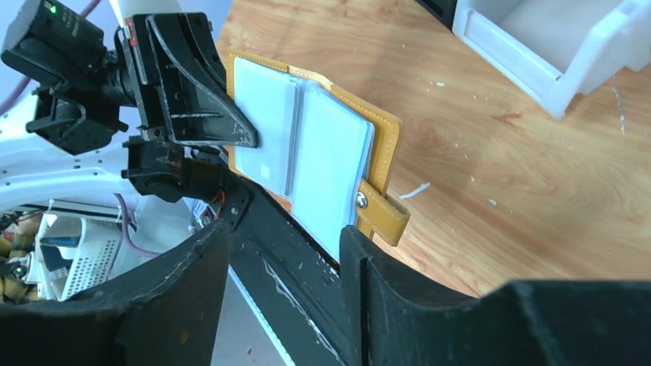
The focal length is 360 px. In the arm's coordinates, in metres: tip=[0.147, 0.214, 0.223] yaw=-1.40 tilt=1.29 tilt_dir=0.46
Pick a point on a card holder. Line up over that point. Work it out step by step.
Card holder: pixel (383, 215)
Going straight down, the gripper lands at: (475, 258)
Gap right in the picture ≈ 0.011 m, ignoring height (the point only appears left of the landing spot because of the viewpoint)
Gap up in the picture ≈ 0.012 m
Picture right, in the arm's axes = (cos(yaw), sin(yaw)) = (cos(-1.40), sin(-1.40)) = (0.170, -0.985)
Picture up, in the arm's axes = (-sin(yaw), cos(yaw)) = (0.985, 0.170)
Move = gap right × picture right + gap up × picture up = 0.011 × (0.170, -0.985) + 0.012 × (0.985, 0.170) = (0.014, -0.009) m
Goal = tip + move = (0.147, 0.214) + (0.014, -0.009) = (0.161, 0.205) m
Length of the move = √(0.014² + (-0.009)²) = 0.017 m
Already lined up (within 0.02 m)? 0.017 < 0.02, so yes
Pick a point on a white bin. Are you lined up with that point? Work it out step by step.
White bin: pixel (559, 34)
Going straight down, the gripper lands at: (475, 258)
Gap right in the picture ≈ 0.088 m
Gap up in the picture ≈ 0.164 m
Picture right, in the arm's axes = (cos(yaw), sin(yaw)) = (cos(-1.40), sin(-1.40)) = (0.170, -0.985)
Picture up, in the arm's axes = (-sin(yaw), cos(yaw)) = (0.985, 0.170)
Move = gap right × picture right + gap up × picture up = 0.088 × (0.170, -0.985) + 0.164 × (0.985, 0.170) = (0.177, -0.059) m
Goal = tip + move = (0.147, 0.214) + (0.177, -0.059) = (0.324, 0.155) m
Length of the move = √(0.177² + (-0.059)²) = 0.187 m
Lined up (within 0.02 m)? 0.187 ≥ 0.02, so no
